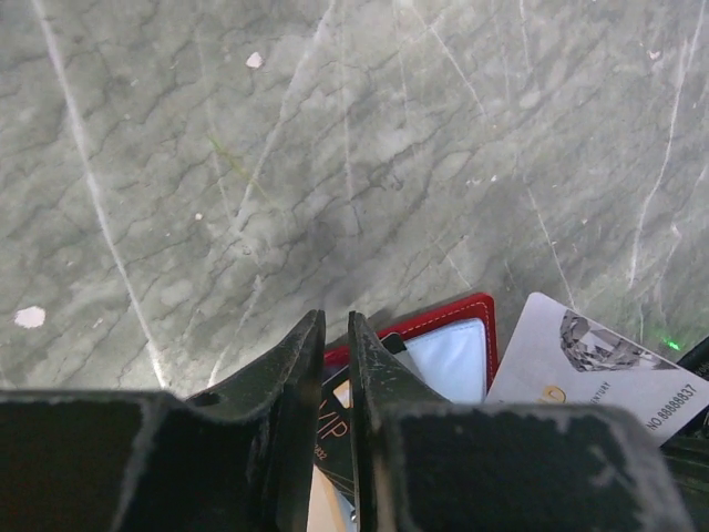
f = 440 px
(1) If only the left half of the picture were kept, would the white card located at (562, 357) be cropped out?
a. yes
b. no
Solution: a.
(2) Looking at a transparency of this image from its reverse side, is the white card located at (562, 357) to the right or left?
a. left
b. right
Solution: a.
